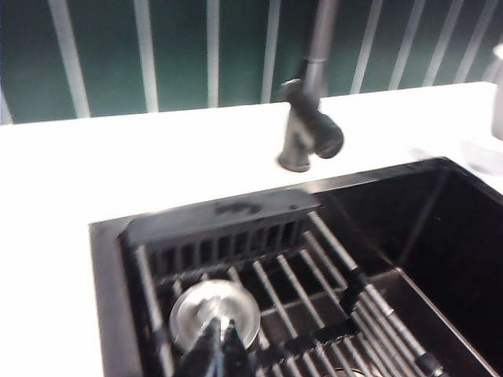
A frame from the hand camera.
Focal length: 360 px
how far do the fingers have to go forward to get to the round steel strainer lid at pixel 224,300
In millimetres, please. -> around 197 mm
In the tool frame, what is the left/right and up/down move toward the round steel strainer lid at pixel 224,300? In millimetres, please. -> 27 mm to the left, 194 mm down
